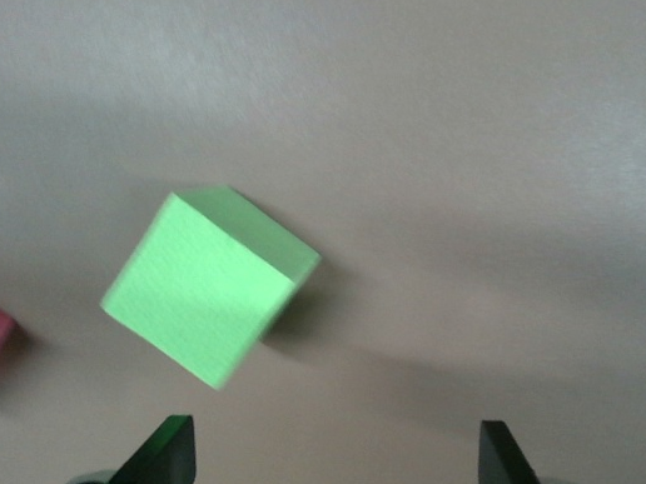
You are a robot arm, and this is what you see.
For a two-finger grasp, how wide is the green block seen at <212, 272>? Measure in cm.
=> 6.1
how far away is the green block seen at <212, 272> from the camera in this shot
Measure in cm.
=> 19.7
